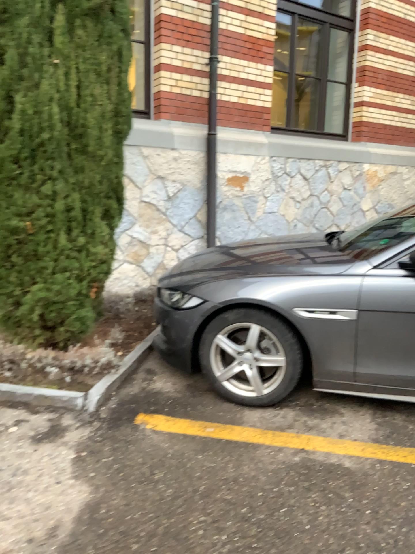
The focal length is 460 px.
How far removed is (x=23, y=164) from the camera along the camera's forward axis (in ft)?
9.35

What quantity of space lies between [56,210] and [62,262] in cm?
34

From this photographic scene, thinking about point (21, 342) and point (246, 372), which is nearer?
point (246, 372)

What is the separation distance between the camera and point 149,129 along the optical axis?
16.3 feet

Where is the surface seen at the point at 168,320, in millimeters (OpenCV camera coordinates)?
(-246, 319, 2994)

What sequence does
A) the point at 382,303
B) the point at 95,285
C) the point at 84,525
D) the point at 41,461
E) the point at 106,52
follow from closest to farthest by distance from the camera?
the point at 84,525 < the point at 41,461 < the point at 382,303 < the point at 106,52 < the point at 95,285

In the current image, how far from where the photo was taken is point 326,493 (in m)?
2.10

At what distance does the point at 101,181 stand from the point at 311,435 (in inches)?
82.8

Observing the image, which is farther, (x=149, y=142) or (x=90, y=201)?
(x=149, y=142)

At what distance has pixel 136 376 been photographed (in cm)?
324

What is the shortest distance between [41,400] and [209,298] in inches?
46.9

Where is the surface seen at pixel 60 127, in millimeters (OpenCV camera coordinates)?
(-913, -894, 2891)

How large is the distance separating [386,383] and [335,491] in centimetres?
77

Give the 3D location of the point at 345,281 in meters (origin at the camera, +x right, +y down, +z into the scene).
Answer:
(0.78, 0.06, 2.59)

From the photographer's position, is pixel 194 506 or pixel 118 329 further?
pixel 118 329

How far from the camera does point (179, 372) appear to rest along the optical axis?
10.8 feet

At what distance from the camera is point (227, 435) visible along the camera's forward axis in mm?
2551

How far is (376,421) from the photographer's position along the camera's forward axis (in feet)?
8.77

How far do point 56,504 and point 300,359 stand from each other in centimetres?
155

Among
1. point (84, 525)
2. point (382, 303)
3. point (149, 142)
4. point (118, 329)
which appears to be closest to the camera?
point (84, 525)

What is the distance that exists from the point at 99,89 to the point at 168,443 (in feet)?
7.25

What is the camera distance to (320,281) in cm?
263

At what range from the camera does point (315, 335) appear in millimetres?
2672
